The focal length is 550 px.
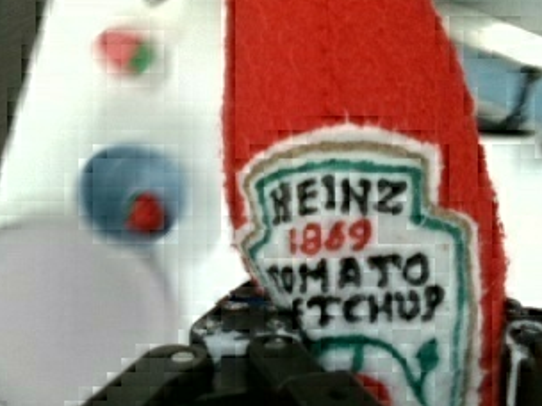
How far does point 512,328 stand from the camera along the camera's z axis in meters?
0.127

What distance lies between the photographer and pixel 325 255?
0.403ft

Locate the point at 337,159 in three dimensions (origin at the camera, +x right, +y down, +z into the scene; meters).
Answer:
(0.015, -0.010, 0.123)

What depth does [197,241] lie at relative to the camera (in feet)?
1.730

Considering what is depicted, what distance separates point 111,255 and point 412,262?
1.438 feet

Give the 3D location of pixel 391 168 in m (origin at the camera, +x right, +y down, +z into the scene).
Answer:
(0.027, -0.008, 0.123)

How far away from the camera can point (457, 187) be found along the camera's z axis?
4.91 inches

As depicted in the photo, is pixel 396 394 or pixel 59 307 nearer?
pixel 396 394

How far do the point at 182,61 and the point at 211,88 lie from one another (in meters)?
0.037

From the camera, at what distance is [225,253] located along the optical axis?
0.530 meters

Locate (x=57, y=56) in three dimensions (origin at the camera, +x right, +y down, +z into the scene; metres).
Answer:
(-0.204, -0.141, 0.519)

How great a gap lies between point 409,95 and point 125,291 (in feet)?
1.459

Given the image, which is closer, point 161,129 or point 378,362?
point 378,362

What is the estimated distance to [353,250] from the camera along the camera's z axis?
0.123 metres

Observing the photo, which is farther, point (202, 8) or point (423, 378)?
point (202, 8)

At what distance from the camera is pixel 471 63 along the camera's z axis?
0.556 meters

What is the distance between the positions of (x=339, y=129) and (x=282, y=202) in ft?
0.068

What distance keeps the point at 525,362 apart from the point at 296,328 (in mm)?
48

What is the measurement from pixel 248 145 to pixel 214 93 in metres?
0.421

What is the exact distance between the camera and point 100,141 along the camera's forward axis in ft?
1.703

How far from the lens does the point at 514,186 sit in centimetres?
57.3
